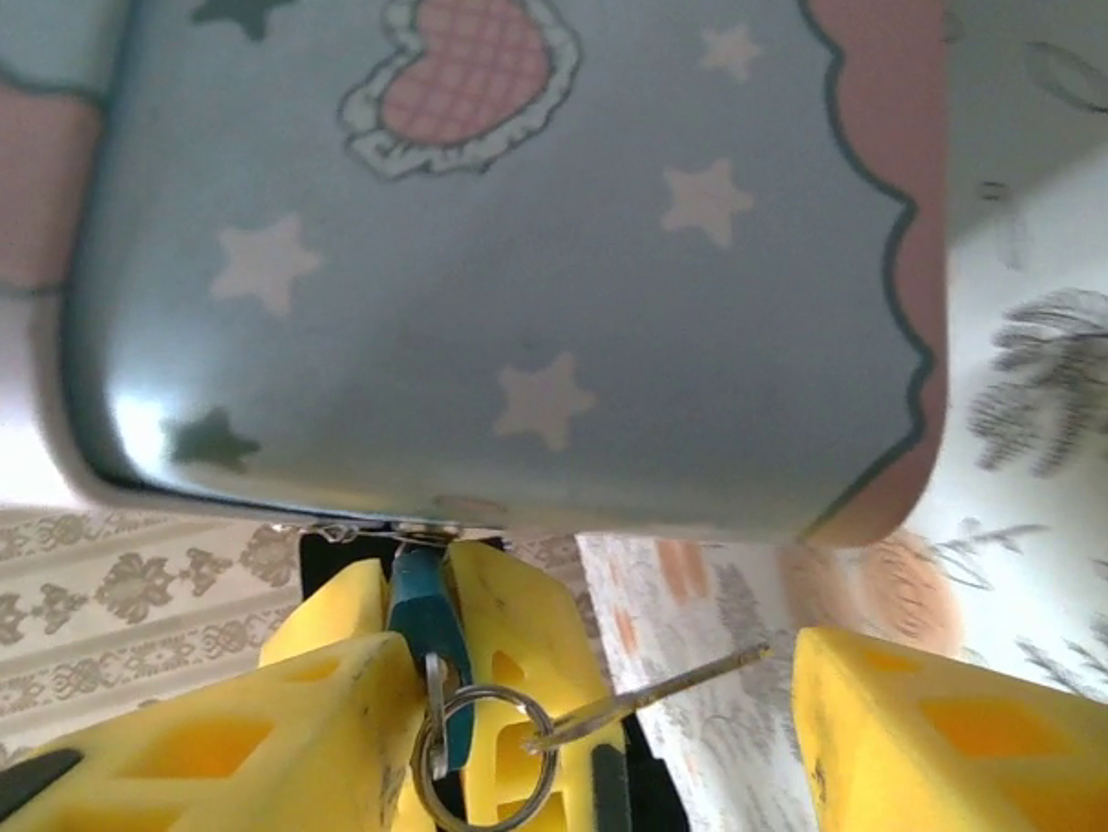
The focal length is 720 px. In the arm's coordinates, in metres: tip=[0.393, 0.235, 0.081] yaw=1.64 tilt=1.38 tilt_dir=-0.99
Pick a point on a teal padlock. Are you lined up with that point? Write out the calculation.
Teal padlock: at (419, 598)
Where the gripper would land if lowered vertically: (599, 664)
Error right in the picture ≈ -0.014 m
Error up in the picture ≈ 0.002 m
Picture right, in the arm's axes = (cos(yaw), sin(yaw)) = (cos(1.64), sin(1.64)) = (-0.069, 0.998)
Picture up, in the arm's axes = (-sin(yaw), cos(yaw)) = (-0.998, -0.069)
Move = error right · picture right + error up · picture up = -0.014 · (-0.069, 0.998) + 0.002 · (-0.998, -0.069) = (-0.001, -0.014) m
Target = tip + move = (0.393, 0.235) + (-0.001, -0.014) = (0.392, 0.221) m
Distance to move = √((-0.001)² + (-0.014)²) = 0.014 m
Lined up (within 0.02 m)? 0.014 < 0.02, so yes
